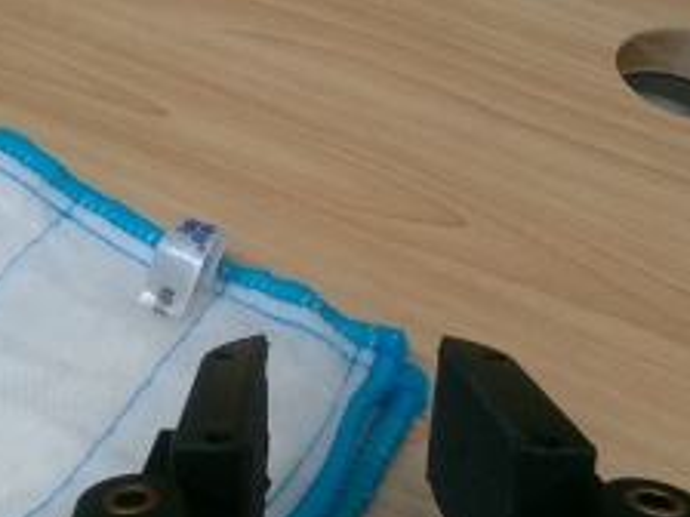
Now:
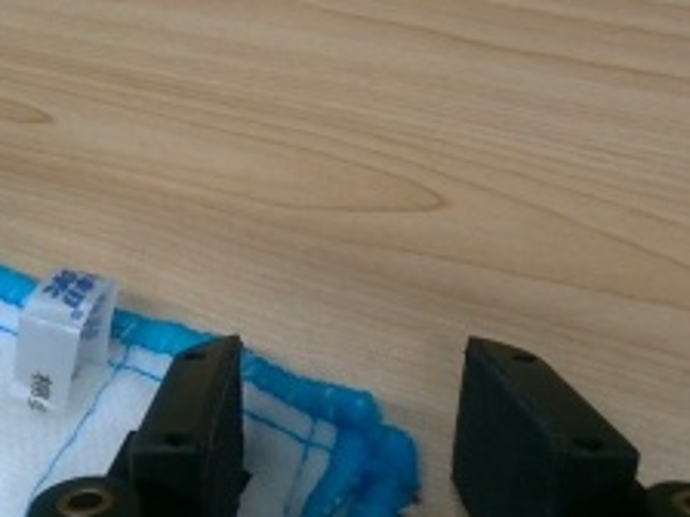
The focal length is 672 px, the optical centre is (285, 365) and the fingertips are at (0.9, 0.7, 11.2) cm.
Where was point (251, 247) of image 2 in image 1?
[317, 232]
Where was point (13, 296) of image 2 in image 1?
[141, 234]
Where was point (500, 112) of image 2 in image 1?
[511, 166]
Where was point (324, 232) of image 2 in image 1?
[373, 229]
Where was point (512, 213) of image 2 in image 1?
[511, 238]
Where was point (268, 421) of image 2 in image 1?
[327, 340]
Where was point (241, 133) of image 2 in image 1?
[316, 149]
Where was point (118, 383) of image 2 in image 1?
[218, 304]
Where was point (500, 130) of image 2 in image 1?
[509, 179]
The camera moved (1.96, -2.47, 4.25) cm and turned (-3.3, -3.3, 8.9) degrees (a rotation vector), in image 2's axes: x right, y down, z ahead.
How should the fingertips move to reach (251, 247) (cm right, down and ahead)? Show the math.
Match in image 1: (317, 232)
Lens distortion: small
Corrected for the turn = (317, 232) rotated by (3.3, 3.3, -8.9) degrees = (332, 184)
Shift in x = 332 - 251 = 81 px
Pixels from centre = 332 - 285 = 47 px
Depth = (focal length * move right - pixels from centre * move ahead) / shift = (672 * 1.96 - 47 * 4.25) / 81 = (1317.12 - 199.75) / 81 = 1117.37 / 81 = 13.8 cm
Right of the camera = (x - centre x) * depth / focal length = (251 - 285) * 13.8 / 672 = -0.7 cm
Down from the camera = (y - centre y) * depth / focal length = (247 - 365) * 13.8 / 672 = -2.4 cm
From the fingertips = (right, down, depth) - fingertips = (-0.7, -2.4, 13.8) - (0.9, 0.7, 11.2) = (-1.6, -3.1, 2.6) cm
Would the fingertips close on that exact spot? no
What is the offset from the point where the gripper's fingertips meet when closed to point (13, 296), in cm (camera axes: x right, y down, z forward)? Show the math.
Match in image 1: (141, 234)
Lens distortion: small
Corrected for the turn = (141, 234) rotated by (3.3, 3.3, -8.9) degrees = (158, 216)
Shift in x = 158 - 13 = 145 px
Pixels from centre = 158 - 285 = -127 px
Depth = (focal length * move right - pixels from centre * move ahead) / shift = (672 * 1.96 - (-127) * 4.25) / 145 = (1317.12 - (-539.75)) / 145 = 1856.87 / 145 = 12.8 cm
Right of the camera = (x - centre x) * depth / focal length = (13 - 285) * 12.8 / 672 = -5.2 cm
Down from the camera = (y - centre y) * depth / focal length = (296 - 365) * 12.8 / 672 = -1.3 cm
From the fingertips = (right, down, depth) - fingertips = (-5.2, -1.3, 12.8) - (0.9, 0.7, 11.2) = (-6.1, -2.0, 1.6) cm
Would the fingertips close on that exact spot? no
